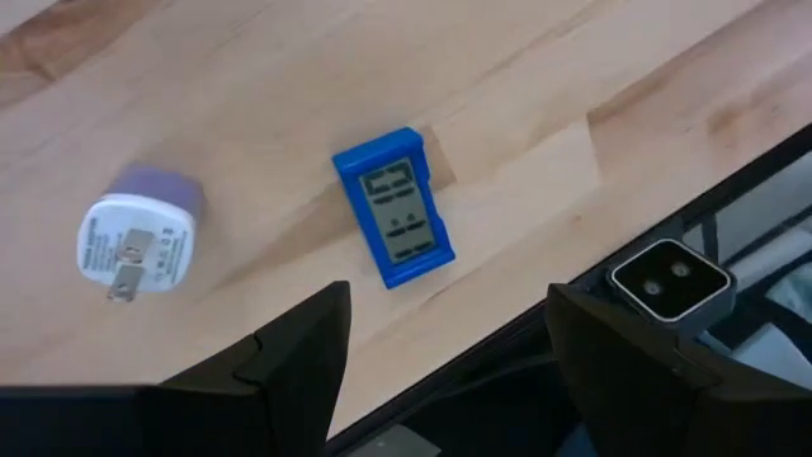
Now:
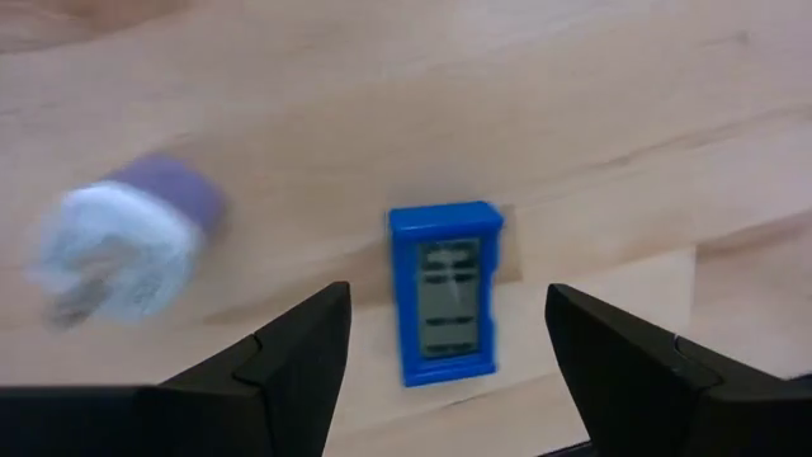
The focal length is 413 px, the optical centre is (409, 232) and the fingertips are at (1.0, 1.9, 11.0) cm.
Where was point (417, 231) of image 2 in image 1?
[357, 167]
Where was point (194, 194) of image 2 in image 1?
[176, 189]
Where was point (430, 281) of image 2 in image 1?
[379, 202]
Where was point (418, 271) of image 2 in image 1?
[367, 197]
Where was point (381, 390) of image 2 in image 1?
[373, 301]
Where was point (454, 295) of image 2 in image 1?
[403, 207]
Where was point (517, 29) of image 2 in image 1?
out of view
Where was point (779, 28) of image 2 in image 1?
out of view
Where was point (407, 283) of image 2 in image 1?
[364, 209]
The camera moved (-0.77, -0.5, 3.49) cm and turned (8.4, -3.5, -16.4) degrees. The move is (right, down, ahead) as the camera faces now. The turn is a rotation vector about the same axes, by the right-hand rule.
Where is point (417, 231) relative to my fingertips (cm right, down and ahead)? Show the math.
Match in image 1: (357, 167)
Lens distortion: small
Without the rotation = (357, 167) rotated by (-8.4, 3.5, 16.4) degrees = (394, 219)
Parallax in x = 394 - 417 = -23 px
Pixels from centre = 394 - 409 = -15 px
Depth = (focal length * move right - pixels from centre * move ahead) / parallax = (413 * (-0.77) - (-15) * 3.49) / (-23) = (-318.01 - (-52.35)) / (-23) = -265.66 / (-23) = 11.6 cm
Right of the camera = (x - centre x) * depth / focal length = (417 - 409) * 11.6 / 413 = 0.2 cm
Down from the camera = (y - centre y) * depth / focal length = (231 - 232) * 11.6 / 413 = 0.0 cm
Offset = (right, down, depth) - fingertips = (0.2, 0.0, 11.6) - (1.0, 1.9, 11.0) = (-0.8, -1.9, 0.6) cm
Between the fingers? maybe
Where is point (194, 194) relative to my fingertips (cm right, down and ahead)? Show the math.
Match in image 1: (176, 189)
Lens distortion: small
Without the rotation = (176, 189) rotated by (-8.4, 3.5, 16.4) degrees = (223, 192)
Parallax in x = 223 - 194 = 29 px
Pixels from centre = 223 - 409 = -186 px
Depth = (focal length * move right - pixels from centre * move ahead) / parallax = (413 * (-0.77) - (-186) * 3.49) / 29 = (-318.01 - (-649.14)) / 29 = 331.13 / 29 = 11.4 cm
Right of the camera = (x - centre x) * depth / focal length = (194 - 409) * 11.4 / 413 = -5.9 cm
Down from the camera = (y - centre y) * depth / focal length = (194 - 232) * 11.4 / 413 = -1.0 cm
Offset = (right, down, depth) - fingertips = (-5.9, -1.0, 11.4) - (1.0, 1.9, 11.0) = (-6.9, -2.9, 0.4) cm
Between the fingers? no
